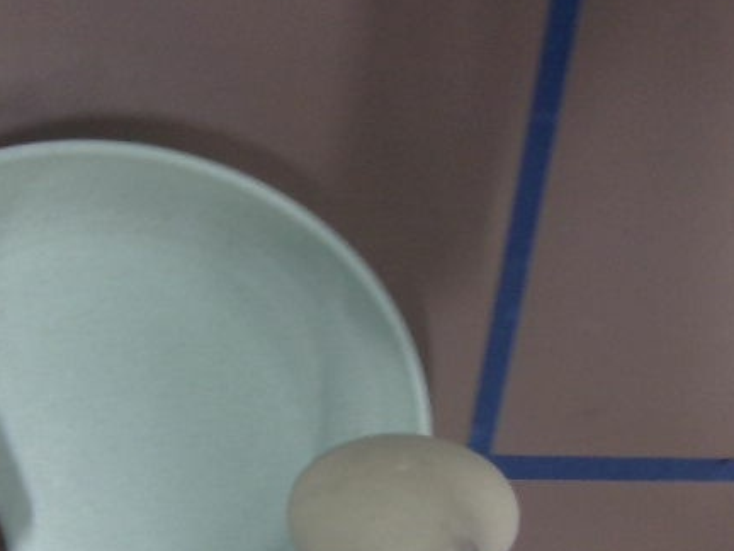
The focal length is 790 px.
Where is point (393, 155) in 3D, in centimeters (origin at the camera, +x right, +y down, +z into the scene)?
(0.8, -3.7, 24.4)

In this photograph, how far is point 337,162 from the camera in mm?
242

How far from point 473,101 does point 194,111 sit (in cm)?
8.4

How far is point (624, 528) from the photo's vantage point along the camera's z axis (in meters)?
0.30

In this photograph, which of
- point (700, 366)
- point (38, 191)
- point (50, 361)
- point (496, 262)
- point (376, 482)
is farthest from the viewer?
point (700, 366)

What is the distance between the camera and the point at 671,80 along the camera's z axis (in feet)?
0.84

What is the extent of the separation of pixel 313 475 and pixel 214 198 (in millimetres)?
87

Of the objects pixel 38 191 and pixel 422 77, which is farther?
pixel 422 77

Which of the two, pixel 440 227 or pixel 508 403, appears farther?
pixel 508 403

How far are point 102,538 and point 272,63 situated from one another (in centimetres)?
16.4

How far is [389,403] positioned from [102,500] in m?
0.10

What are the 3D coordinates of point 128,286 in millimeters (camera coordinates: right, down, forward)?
(-73, 3, 236)

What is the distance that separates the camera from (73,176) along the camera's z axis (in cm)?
21.2

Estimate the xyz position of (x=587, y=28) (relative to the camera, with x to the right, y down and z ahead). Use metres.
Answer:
(0.066, -0.074, 0.246)

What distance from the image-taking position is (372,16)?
23.2 cm

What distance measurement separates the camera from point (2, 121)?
0.22 meters

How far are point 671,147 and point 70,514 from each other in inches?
9.09

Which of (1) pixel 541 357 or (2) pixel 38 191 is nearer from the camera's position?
(2) pixel 38 191

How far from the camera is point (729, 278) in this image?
28.0 centimetres

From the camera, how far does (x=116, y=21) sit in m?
0.22

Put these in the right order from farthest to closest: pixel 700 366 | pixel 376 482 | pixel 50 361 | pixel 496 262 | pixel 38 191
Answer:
pixel 700 366, pixel 496 262, pixel 50 361, pixel 38 191, pixel 376 482

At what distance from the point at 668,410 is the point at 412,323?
105 mm

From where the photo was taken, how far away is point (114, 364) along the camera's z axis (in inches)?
9.52
